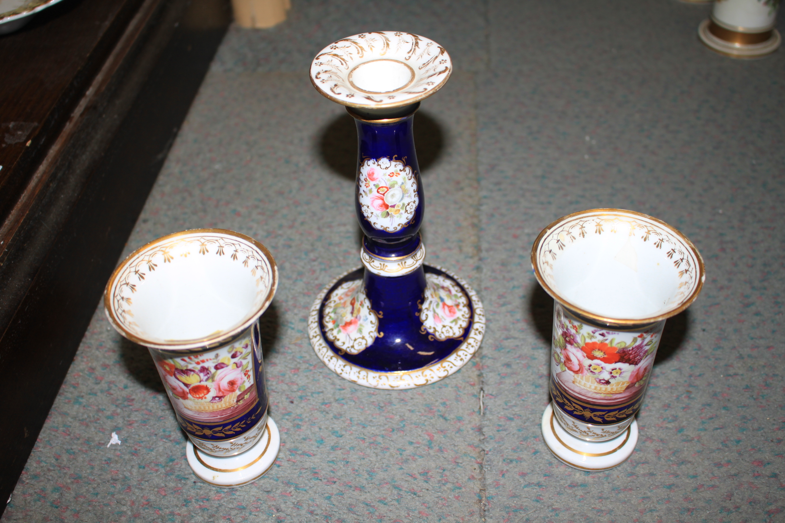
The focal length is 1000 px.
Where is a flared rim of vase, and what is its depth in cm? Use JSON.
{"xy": [202, 340], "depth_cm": 47.9}
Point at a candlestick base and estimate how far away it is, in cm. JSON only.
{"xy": [397, 332], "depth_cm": 60.8}
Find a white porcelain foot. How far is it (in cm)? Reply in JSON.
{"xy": [238, 462], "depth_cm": 55.8}
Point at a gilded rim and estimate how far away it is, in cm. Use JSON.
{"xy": [415, 373], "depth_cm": 60.0}
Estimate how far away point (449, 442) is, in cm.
57.6
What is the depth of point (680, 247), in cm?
51.2
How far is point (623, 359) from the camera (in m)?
0.502
